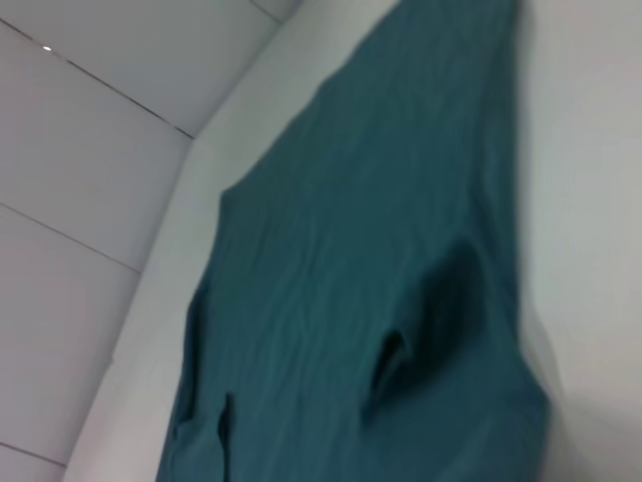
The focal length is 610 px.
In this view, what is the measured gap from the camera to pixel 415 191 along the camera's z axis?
1.463 ft

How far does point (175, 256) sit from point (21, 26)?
64.5 cm

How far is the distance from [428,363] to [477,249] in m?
0.07

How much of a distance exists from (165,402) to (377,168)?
39.2 centimetres

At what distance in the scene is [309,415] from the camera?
16.42 inches

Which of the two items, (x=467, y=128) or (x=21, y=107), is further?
(x=21, y=107)

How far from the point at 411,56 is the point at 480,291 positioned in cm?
32.5

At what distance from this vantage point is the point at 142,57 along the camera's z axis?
4.249 feet

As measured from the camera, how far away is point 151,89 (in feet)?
4.45

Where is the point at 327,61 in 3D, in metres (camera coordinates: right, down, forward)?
(0.001, -0.246, 0.823)

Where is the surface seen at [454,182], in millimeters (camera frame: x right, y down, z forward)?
(85, -41, 405)

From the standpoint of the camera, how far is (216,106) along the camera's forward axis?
136.8 centimetres

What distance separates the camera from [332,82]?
76.0cm

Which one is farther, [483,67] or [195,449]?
[195,449]

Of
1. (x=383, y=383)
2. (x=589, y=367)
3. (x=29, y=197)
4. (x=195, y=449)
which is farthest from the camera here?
(x=29, y=197)

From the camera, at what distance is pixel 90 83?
4.412 feet

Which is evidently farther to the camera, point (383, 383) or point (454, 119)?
point (454, 119)

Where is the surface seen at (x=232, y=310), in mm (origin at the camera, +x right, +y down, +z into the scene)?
(-101, 71, 649)

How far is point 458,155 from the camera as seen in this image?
0.42m

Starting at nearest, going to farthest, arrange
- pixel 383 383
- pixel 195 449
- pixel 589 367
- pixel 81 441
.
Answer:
pixel 589 367 → pixel 383 383 → pixel 195 449 → pixel 81 441

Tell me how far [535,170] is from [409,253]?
98mm

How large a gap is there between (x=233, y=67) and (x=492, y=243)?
1044 millimetres

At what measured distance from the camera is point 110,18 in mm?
1232
